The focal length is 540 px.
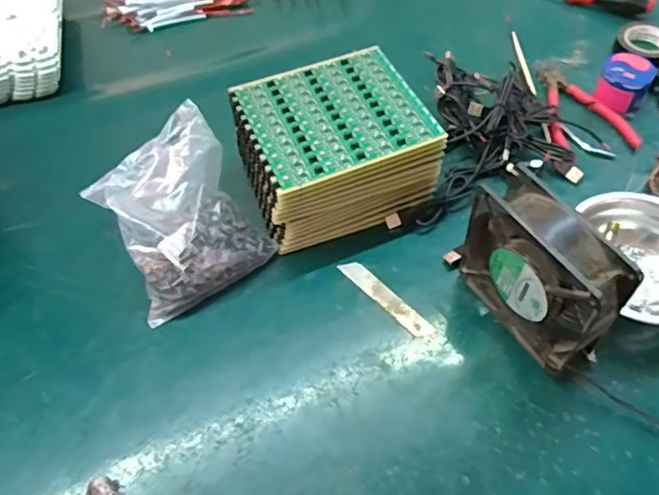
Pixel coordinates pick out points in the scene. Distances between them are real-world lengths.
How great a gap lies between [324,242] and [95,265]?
209 millimetres

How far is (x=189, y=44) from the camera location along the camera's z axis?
2.315 feet

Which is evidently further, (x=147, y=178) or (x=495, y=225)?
(x=147, y=178)

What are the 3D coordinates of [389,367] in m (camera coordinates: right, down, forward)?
(0.050, 0.096, 0.437)

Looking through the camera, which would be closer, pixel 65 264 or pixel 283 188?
pixel 283 188

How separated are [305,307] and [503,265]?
173 mm

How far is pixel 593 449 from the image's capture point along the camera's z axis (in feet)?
1.25

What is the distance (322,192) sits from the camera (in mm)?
458

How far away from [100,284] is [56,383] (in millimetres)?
94

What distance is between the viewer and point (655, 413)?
390mm

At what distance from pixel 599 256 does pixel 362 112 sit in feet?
0.79

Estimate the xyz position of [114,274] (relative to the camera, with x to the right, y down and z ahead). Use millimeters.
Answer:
(-192, 24, 505)

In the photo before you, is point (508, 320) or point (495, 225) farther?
point (508, 320)

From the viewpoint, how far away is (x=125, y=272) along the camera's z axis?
50.4cm

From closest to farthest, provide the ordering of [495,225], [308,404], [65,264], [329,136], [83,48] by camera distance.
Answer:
[495,225], [308,404], [329,136], [65,264], [83,48]

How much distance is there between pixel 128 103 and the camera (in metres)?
0.64

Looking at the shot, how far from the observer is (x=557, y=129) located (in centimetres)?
55.3

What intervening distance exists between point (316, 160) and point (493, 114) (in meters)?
0.20

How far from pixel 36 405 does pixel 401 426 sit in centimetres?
27.9

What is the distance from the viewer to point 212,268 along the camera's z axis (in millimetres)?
465

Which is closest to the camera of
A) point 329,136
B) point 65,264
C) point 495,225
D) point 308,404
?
point 495,225

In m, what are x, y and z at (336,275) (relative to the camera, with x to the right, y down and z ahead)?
(0.008, 0.025, 0.488)

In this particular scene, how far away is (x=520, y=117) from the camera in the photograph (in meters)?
0.54
